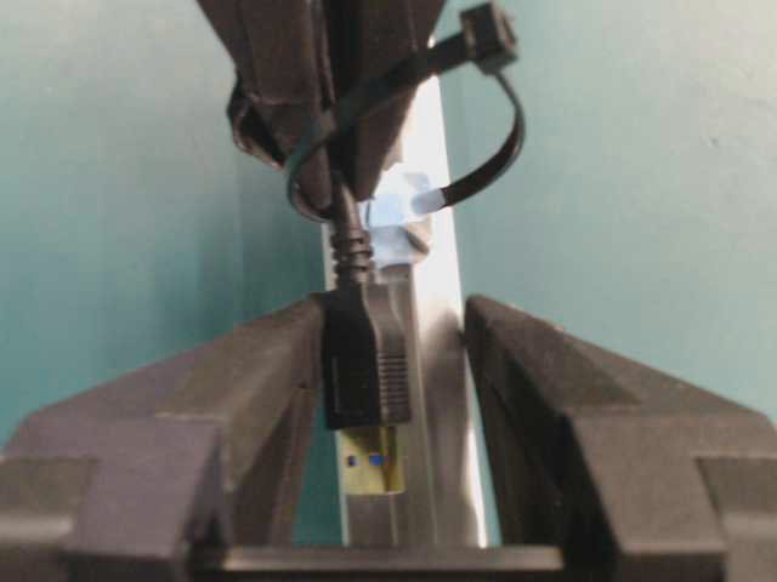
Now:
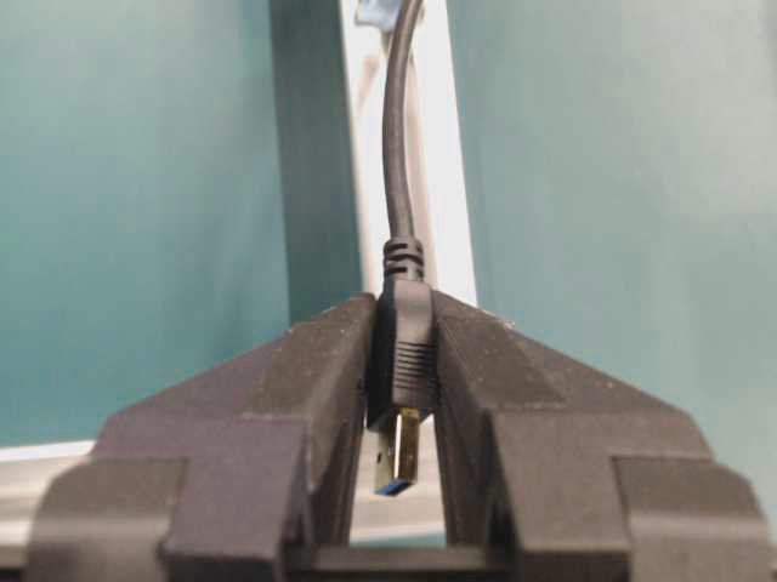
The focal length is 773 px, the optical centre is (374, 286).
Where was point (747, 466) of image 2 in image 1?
out of view
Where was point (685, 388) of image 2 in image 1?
out of view
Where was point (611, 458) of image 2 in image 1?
on the gripper
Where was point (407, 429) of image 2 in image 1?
moved
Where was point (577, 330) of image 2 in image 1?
out of view
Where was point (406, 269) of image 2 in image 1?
moved
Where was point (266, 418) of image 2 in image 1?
on the gripper
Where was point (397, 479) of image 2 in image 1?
moved
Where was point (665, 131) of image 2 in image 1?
[727, 374]
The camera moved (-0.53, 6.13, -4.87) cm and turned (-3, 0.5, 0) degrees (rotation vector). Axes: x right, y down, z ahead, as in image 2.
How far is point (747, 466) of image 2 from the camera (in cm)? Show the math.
Match in image 1: out of view, so can't triangulate
Estimated depth ≈ 22.8 cm
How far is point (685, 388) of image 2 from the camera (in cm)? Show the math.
Match in image 1: out of view, so can't triangulate
Estimated depth ≈ 23.1 cm
